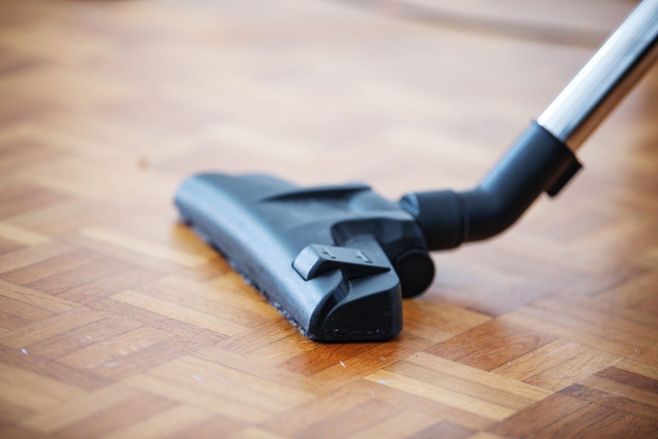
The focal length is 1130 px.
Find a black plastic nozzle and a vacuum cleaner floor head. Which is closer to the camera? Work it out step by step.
Black plastic nozzle: at (495, 192), depth ≈ 98.5 cm
Vacuum cleaner floor head: at (315, 250), depth ≈ 88.2 cm
Comparison: 88.2 < 98.5
Closer to the camera: vacuum cleaner floor head
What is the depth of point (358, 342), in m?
0.882
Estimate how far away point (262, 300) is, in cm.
93.0
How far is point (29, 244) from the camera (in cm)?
97.2
